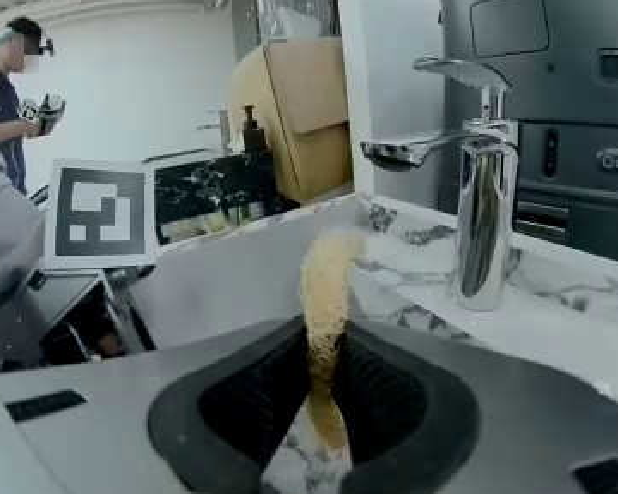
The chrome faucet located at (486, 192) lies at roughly 15.9 centimeters from the camera.
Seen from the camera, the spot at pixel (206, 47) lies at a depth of 249.9 centimeters.
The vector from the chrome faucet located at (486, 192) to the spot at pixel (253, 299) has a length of 28.8 centimeters.
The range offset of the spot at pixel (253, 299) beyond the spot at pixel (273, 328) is 23.6 centimeters.
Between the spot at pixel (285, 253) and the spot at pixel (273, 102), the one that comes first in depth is the spot at pixel (285, 253).
